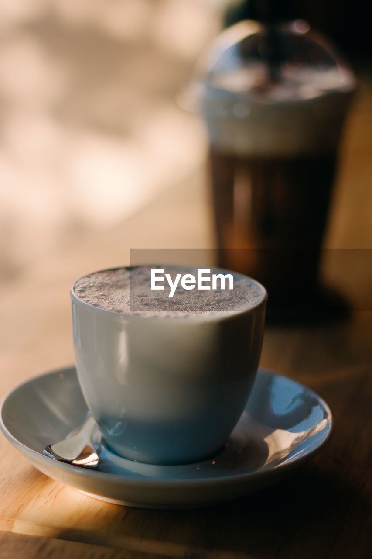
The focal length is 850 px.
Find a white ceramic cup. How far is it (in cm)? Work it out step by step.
Location: (166, 377)
Opposite edges: (81, 385), (257, 367)
Apparent size = sqrt((257 - 81)**2 + (385 - 367)**2) = 177 px
True size ~ 7.3 cm
Depth = focal length * true size / apparent size = 850 * 7.3 / 177 = 35.1 cm
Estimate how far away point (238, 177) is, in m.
0.580
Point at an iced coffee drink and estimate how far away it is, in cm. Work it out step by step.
Location: (274, 150)
Opposite edges: (271, 29), (271, 309)
Apparent size = 309 - 29 = 280 px
True size ~ 19.0 cm
Depth = focal length * true size / apparent size = 850 * 19.0 / 280 = 57.7 cm
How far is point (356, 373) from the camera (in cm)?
49.9
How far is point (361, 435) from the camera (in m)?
0.422
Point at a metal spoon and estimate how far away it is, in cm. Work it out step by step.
Location: (76, 446)
Opposite edges: (55, 459), (94, 424)
Apparent size = sqrt((94 - 55)**2 + (459 - 424)**2) = 52 px
True size ~ 2.2 cm
Depth = focal length * true size / apparent size = 850 * 2.2 / 52 = 36.0 cm
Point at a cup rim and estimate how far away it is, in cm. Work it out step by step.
Location: (172, 319)
Opposite edges: (71, 297), (264, 302)
Apparent size = sqrt((264 - 71)**2 + (302 - 297)**2) = 193 px
True size ~ 7.7 cm
Depth = focal length * true size / apparent size = 850 * 7.7 / 193 = 33.9 cm
